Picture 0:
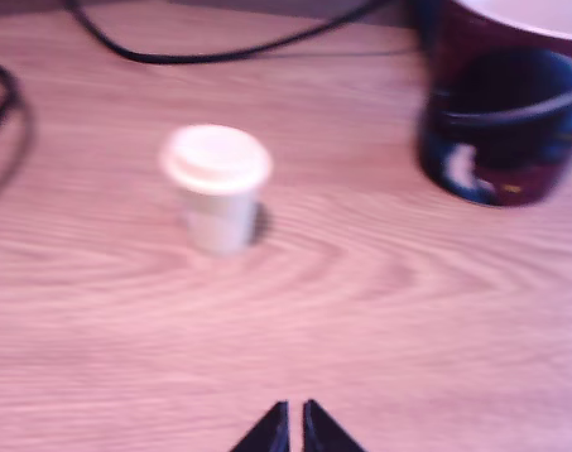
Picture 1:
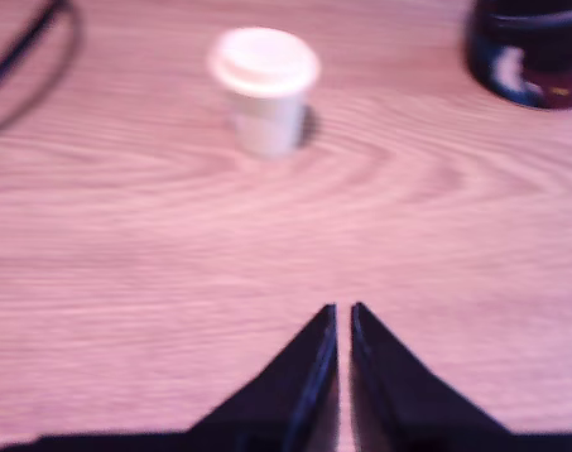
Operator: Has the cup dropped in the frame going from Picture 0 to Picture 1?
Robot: no
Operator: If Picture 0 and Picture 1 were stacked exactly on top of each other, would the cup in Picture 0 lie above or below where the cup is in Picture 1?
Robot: below
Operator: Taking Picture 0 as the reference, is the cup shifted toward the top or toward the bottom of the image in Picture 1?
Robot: toward the top
